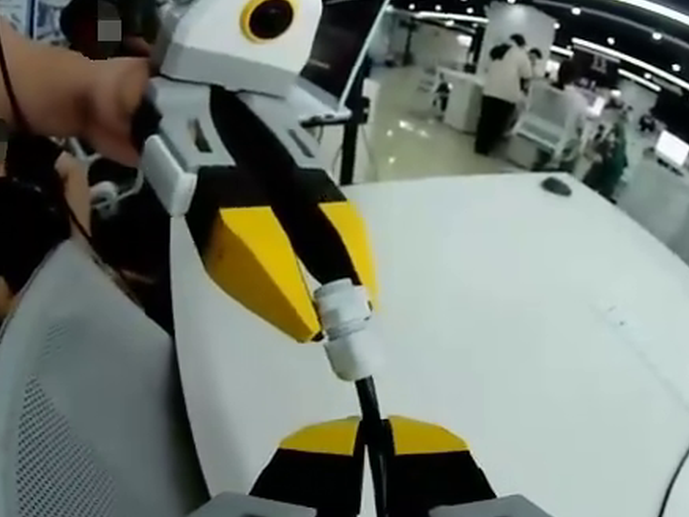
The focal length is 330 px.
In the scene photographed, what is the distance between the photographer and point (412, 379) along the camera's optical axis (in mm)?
325

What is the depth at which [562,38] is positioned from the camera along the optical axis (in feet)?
12.627

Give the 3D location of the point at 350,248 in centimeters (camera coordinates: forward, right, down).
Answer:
(12.8, 0.2, -0.4)

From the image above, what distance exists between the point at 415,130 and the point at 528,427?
3.882 metres

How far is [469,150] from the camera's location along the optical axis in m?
3.387

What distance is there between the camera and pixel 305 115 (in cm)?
53.4

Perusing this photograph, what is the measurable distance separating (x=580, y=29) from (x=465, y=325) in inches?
249.97

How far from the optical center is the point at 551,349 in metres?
0.362

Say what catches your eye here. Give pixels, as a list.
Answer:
- mesh chair (65, 465)
- small white cable gland (350, 327)
- thin black cable (372, 434)

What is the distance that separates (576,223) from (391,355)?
0.631 metres

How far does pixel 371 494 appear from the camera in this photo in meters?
0.226

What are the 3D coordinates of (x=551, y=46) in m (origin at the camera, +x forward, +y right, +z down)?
(3.964, 3.417, -3.583)

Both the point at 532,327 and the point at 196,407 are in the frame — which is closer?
the point at 196,407

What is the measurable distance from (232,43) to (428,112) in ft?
15.463

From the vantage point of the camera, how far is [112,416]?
20.5cm

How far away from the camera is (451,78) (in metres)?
3.699

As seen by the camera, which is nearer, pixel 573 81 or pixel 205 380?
pixel 205 380
